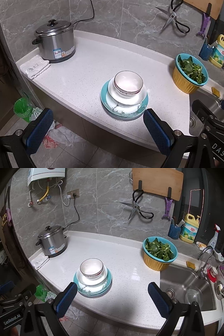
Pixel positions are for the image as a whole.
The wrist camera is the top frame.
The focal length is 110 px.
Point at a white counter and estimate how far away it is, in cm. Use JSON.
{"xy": [84, 74], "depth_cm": 60.5}
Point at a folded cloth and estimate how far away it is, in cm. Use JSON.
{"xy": [35, 68], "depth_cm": 59.9}
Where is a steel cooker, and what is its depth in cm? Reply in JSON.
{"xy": [55, 42], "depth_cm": 58.5}
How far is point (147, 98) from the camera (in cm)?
44.6
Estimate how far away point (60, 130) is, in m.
1.154
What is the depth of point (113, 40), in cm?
81.5
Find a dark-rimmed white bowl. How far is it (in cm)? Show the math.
Pixel: (128, 82)
Edge pixels: (114, 77), (141, 88)
Apparent size = sqrt((141 - 114)**2 + (88 - 77)**2) = 29 px
Physical size ~ 12.0 cm
Depth = focal length * physical size / apparent size = 110 * 12.0 / 29 = 45.5 cm
